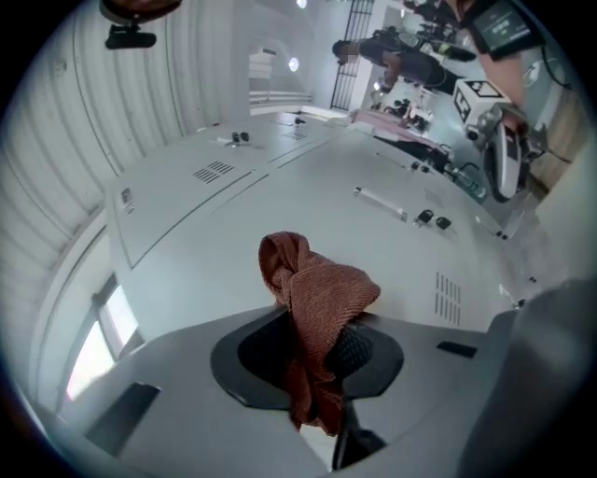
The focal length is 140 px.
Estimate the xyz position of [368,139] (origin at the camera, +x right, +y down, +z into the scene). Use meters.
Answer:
(0.299, -0.428, 0.504)

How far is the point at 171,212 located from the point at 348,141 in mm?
543

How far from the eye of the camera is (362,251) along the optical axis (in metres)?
0.165

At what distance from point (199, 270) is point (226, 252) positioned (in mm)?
35

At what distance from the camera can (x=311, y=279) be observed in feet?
0.306

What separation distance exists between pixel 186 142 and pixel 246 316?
1.897 feet

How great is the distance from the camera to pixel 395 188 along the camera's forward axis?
10.77 inches

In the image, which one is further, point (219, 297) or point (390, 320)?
point (219, 297)

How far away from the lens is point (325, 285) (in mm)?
88

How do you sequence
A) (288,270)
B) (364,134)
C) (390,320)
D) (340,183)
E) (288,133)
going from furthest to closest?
(364,134) → (288,133) → (340,183) → (288,270) → (390,320)

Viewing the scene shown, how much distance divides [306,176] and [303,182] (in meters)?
0.020

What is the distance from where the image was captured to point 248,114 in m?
1.185

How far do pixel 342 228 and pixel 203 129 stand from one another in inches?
26.73

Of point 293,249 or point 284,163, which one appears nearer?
point 293,249

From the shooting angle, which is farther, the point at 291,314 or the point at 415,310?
the point at 415,310

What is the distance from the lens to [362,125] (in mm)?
985

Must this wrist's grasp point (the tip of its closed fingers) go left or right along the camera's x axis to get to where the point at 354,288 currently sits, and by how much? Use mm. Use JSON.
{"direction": "right", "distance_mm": 27}

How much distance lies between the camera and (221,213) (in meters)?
0.177

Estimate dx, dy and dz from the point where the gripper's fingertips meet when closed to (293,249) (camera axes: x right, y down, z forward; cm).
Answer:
(-1.4, -4.4, 0.4)

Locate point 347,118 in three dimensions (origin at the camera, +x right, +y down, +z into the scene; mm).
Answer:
(482, -1224, 1141)

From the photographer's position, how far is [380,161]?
0.354m

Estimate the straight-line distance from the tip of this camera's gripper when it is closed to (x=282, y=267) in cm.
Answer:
3.7

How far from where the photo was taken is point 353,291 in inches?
3.20

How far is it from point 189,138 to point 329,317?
2.124 feet

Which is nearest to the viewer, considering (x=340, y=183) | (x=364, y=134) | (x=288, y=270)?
(x=288, y=270)

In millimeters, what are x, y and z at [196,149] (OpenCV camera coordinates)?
(-290, -246, 303)

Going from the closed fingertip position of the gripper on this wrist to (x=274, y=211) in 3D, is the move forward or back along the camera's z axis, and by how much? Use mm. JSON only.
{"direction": "forward", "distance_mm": 78}
